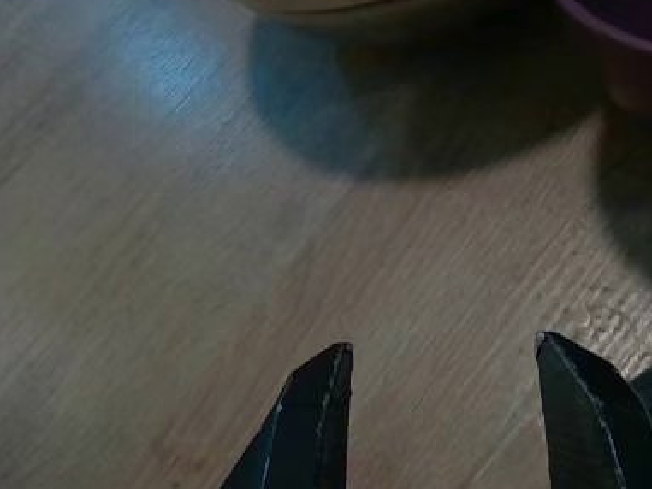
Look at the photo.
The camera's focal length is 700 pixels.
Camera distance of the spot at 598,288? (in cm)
17.2 cm.
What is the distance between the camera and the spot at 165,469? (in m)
0.207 m.
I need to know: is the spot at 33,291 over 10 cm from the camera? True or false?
True.
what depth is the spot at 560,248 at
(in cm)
18.3 cm.
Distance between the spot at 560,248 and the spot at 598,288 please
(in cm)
1.6 cm.
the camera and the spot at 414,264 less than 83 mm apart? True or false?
False.
